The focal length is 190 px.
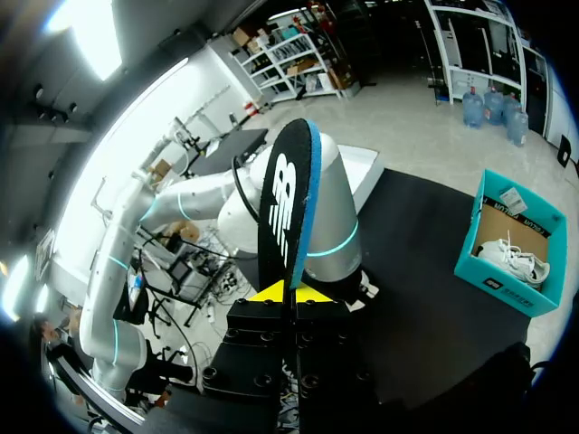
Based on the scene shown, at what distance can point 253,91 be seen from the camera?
4202mm

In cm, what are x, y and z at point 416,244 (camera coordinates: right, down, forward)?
(38.8, 9.7, 49.6)

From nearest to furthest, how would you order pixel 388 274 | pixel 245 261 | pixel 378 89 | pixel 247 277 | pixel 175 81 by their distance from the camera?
1. pixel 388 274
2. pixel 247 277
3. pixel 245 261
4. pixel 378 89
5. pixel 175 81

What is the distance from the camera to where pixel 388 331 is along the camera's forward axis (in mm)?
401

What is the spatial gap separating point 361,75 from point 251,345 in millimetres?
4658

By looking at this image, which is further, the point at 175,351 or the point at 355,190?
the point at 175,351

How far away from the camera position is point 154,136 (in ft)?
10.593

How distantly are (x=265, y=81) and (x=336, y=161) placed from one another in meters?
5.107

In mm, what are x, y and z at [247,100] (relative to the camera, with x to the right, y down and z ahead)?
(-1164, -3000, 4392)

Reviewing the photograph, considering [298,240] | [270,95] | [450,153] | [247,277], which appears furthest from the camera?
[270,95]

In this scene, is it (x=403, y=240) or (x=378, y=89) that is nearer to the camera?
(x=403, y=240)

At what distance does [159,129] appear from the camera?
3258 mm

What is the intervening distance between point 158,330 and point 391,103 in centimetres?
480.7

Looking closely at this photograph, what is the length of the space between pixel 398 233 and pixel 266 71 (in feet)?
16.421

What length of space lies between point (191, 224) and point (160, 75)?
11.540 feet

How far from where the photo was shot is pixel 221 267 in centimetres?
189.0

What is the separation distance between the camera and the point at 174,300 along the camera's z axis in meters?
2.096

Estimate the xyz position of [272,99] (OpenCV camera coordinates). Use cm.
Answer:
(-48.3, -298.5, 440.5)

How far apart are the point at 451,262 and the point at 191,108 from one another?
494.4 centimetres

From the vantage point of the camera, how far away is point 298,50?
2.494 meters

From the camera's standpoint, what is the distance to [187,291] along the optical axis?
1.700 metres

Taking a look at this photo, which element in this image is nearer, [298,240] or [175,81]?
[298,240]

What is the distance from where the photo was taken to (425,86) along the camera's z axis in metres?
2.027
